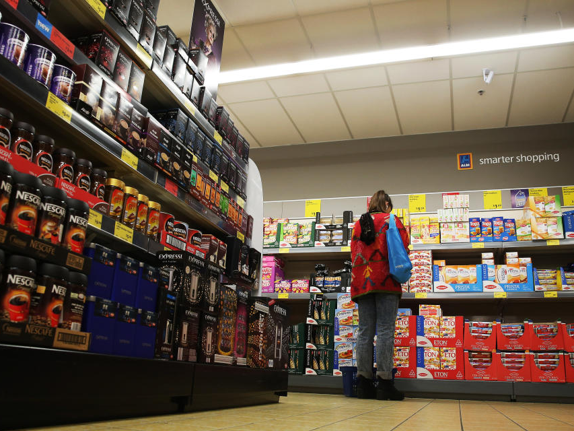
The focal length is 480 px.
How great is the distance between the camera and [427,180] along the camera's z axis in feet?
19.7

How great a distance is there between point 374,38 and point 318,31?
0.53 metres

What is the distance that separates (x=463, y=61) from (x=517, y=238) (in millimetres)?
1783

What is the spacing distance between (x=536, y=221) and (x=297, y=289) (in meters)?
2.45

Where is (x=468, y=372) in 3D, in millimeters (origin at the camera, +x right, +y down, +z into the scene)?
(1598, 1377, 4270)

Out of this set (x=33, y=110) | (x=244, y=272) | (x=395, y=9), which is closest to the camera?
(x=33, y=110)

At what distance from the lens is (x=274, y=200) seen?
6603 mm

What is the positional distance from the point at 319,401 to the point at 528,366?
226 cm

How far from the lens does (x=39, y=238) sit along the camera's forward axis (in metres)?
1.16

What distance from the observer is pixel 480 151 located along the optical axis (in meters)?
5.91

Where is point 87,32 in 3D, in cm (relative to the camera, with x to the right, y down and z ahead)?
(-88, -81, 212)

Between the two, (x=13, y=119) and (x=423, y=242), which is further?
(x=423, y=242)

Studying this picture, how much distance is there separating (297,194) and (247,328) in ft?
14.1

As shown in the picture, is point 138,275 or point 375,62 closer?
point 138,275

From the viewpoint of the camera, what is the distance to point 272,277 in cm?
533

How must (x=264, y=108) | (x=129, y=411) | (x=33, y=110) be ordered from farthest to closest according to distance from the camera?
(x=264, y=108)
(x=33, y=110)
(x=129, y=411)

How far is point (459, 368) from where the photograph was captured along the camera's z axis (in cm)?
428

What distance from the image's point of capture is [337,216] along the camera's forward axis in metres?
6.17

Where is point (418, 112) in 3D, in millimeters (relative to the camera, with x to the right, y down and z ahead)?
(1537, -1203, 5676)

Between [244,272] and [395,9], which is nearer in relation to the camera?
[244,272]

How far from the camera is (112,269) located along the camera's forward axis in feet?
4.74

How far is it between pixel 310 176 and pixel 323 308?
2276 mm

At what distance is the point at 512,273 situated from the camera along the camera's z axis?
14.8 ft
